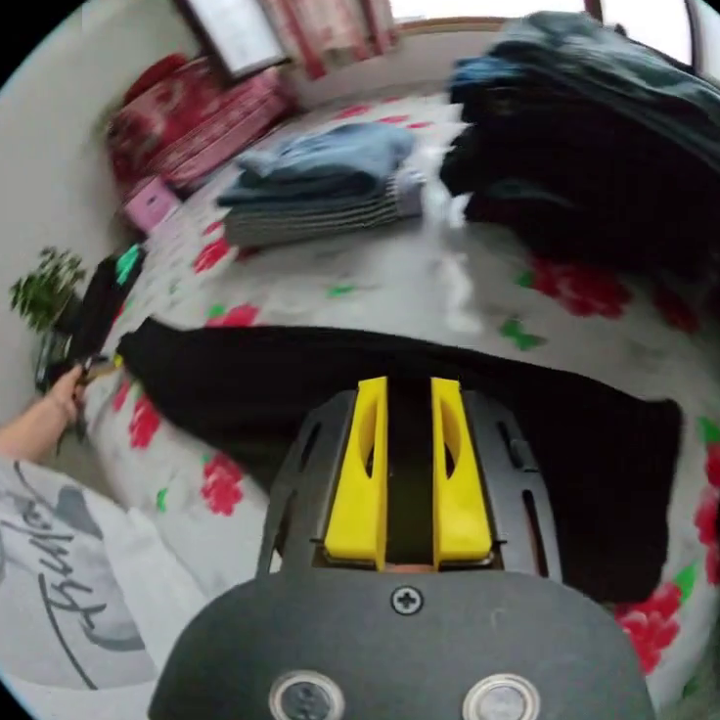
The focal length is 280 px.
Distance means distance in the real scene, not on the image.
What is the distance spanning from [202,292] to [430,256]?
533 millimetres

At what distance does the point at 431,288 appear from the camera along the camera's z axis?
36.4cm

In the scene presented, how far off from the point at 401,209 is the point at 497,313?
26.4 centimetres

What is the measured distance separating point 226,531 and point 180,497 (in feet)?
0.409

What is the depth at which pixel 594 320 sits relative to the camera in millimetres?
260

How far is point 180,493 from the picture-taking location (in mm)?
373

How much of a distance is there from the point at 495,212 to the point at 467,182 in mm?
68

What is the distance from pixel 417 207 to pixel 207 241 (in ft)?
2.253

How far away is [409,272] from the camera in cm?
39.3

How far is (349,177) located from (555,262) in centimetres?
34.2

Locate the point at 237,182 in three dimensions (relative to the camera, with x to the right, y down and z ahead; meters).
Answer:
(-0.254, -0.357, 0.474)

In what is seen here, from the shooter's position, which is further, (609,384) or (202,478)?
(202,478)

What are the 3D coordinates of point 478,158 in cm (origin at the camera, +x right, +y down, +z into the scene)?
(16.1, -30.1, 32.5)

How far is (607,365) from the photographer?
22.9 cm

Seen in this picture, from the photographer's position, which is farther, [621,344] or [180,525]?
[180,525]

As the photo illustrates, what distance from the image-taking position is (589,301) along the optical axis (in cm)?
27.3

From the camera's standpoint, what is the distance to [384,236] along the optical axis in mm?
455

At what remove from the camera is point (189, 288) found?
66.8 cm

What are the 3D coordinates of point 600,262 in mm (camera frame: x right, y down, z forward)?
(342, -156, 294)

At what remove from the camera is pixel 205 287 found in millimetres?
622

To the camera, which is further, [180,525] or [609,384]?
[180,525]
